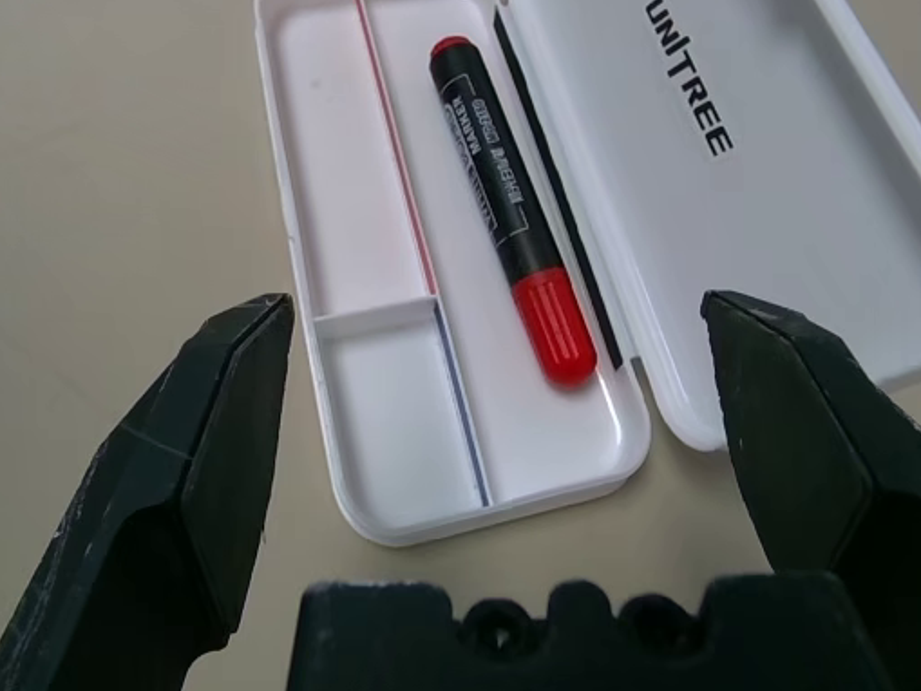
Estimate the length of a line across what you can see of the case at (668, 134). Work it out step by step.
Actual size ≈ 15.8 cm
Endpoints: (293, 271), (878, 59)
Size in the image = √((878 − 293)² + (271 − 59)²) = 622 px
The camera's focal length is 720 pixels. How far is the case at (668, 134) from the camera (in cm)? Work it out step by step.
Distance = focal length × actual size ÷ size in the image = 720 × 15.8 ÷ 622 = 18.3 cm
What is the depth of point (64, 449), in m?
0.194
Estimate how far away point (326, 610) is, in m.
0.061
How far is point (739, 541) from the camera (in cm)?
19.7
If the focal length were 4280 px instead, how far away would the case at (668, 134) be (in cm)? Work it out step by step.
Distance = focal length × actual size ÷ size in the image = 4280 × 15.8 ÷ 622 = 108.7 cm
